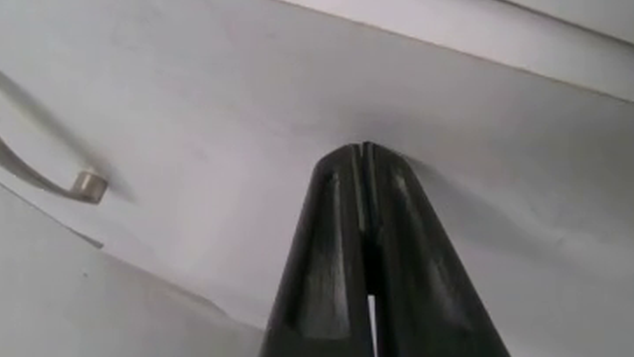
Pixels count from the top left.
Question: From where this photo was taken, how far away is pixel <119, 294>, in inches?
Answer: It's 36.7 in away.

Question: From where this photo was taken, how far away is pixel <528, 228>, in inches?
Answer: It's 5.8 in away.

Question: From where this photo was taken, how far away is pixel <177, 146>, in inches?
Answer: It's 8.1 in away.

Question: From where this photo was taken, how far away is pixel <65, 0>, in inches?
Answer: It's 5.6 in away.

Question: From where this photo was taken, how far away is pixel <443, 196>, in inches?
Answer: It's 5.9 in away.

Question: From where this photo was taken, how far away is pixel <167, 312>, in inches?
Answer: It's 36.3 in away.

